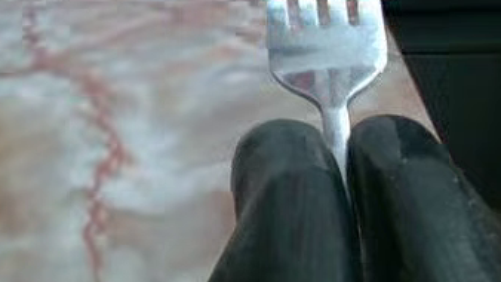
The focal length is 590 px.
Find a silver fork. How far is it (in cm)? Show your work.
Location: (326, 60)
Opposite edges: (267, 27), (381, 12)
Apparent size = sqrt((381 - 267)^2 + (27 - 12)^2) = 115 px
Actual size: about 2.3 cm
Depth = focal length * actual size / apparent size = 590 * 2.3 / 115 = 11.8 cm
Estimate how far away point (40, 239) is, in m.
0.293
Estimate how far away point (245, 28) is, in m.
0.564
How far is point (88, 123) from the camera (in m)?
0.403
